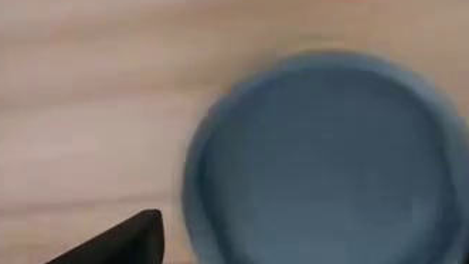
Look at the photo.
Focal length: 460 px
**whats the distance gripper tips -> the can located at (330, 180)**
1.2 cm

